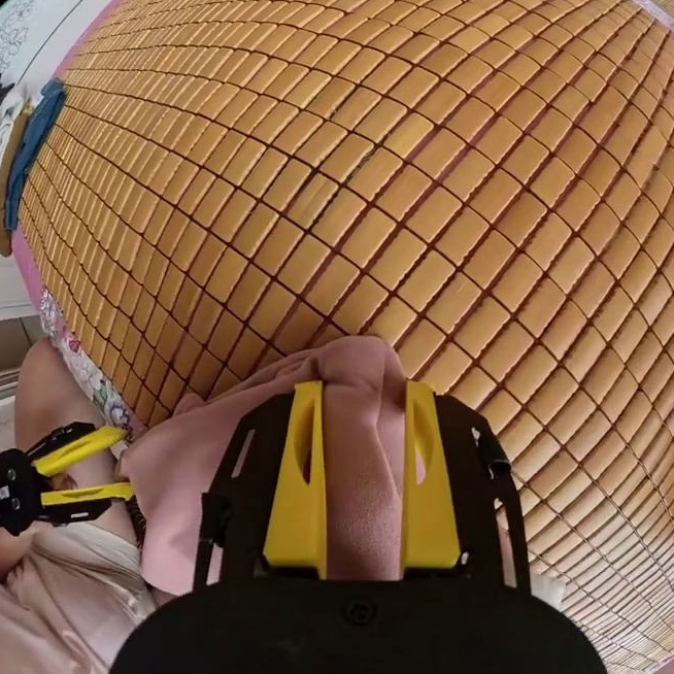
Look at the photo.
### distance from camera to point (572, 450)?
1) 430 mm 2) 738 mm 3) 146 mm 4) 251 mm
3)

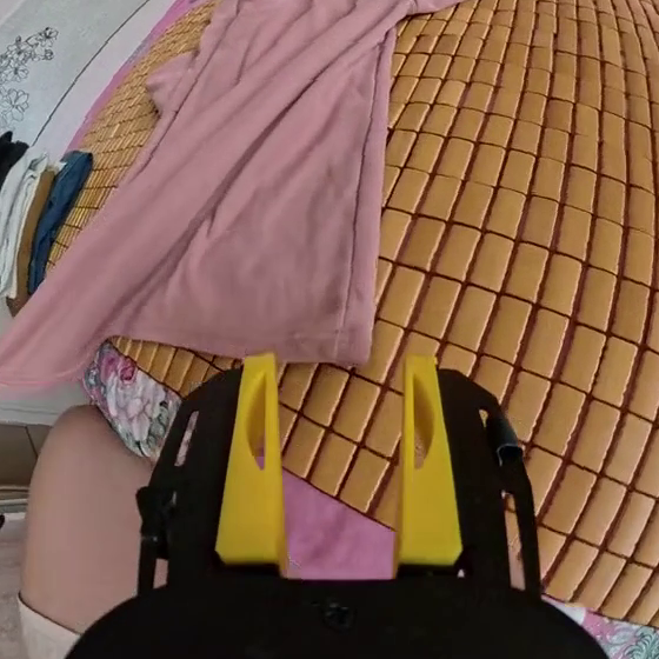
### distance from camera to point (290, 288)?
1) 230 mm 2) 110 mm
1)

